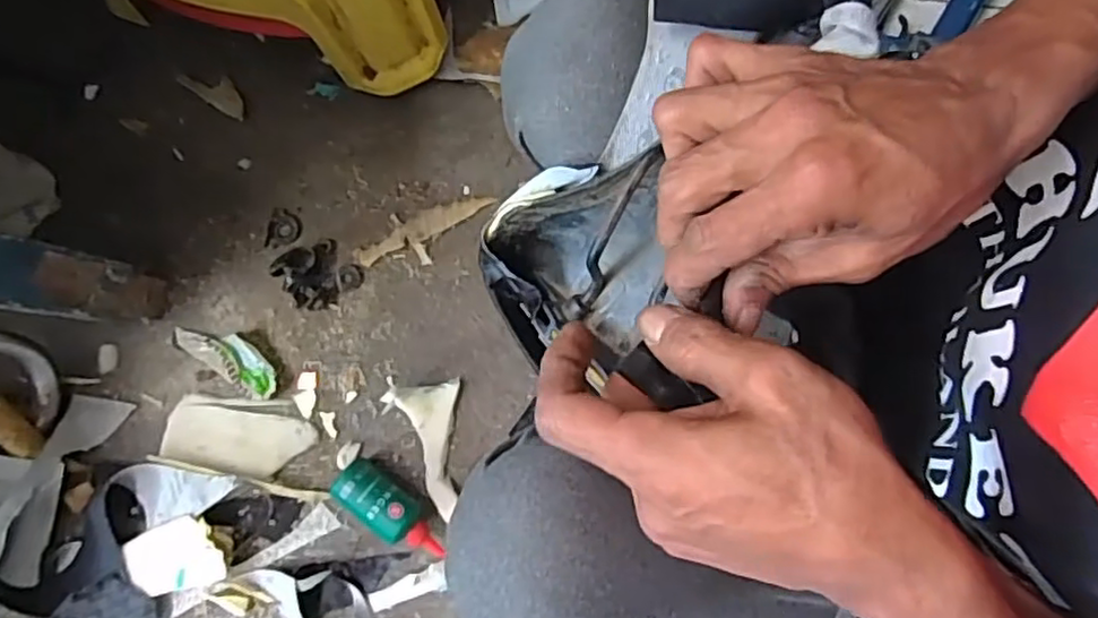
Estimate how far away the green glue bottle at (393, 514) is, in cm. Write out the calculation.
Endpoints: (337, 475), (445, 553)
Actual size: about 11.8 cm
Apparent size = sqrt((445 - 337)^2 + (553 - 475)^2) = 133 px
Focal length: about 710 px
Depth = focal length * actual size / apparent size = 710 * 11.8 / 133 = 63.0 cm
